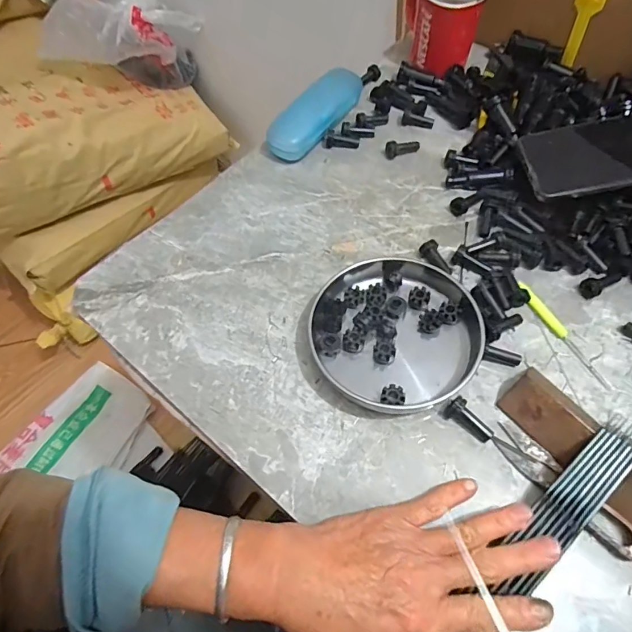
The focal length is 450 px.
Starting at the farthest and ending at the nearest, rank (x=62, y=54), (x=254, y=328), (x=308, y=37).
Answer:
1. (x=308, y=37)
2. (x=62, y=54)
3. (x=254, y=328)

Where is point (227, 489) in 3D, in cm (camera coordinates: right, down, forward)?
(-19.6, 38.3, 102.0)

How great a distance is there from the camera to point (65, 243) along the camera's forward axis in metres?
1.07

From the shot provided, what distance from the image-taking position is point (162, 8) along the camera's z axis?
1026 millimetres

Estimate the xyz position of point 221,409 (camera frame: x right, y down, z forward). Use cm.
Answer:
(-7.6, 7.6, 37.1)

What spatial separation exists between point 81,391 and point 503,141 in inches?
45.38

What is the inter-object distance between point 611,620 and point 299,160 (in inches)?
18.83

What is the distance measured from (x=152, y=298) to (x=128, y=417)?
851 mm

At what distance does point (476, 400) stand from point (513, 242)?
165 millimetres

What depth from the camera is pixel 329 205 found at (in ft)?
1.56

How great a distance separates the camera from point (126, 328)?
0.41 metres

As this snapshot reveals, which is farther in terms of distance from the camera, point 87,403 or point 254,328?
point 87,403

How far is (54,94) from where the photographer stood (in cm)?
98.0

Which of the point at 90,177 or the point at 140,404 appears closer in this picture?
the point at 90,177

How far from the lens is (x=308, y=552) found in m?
0.29

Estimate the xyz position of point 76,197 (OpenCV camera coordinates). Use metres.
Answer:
(-0.537, -0.267, 1.034)

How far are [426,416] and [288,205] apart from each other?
25.8 centimetres

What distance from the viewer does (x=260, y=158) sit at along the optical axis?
51.4 centimetres

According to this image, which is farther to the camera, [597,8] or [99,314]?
[597,8]

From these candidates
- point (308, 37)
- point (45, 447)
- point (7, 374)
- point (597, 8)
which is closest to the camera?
point (597, 8)

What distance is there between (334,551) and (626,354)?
0.29 metres

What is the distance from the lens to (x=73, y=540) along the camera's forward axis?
0.27m

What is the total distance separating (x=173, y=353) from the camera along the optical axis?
1.303 ft
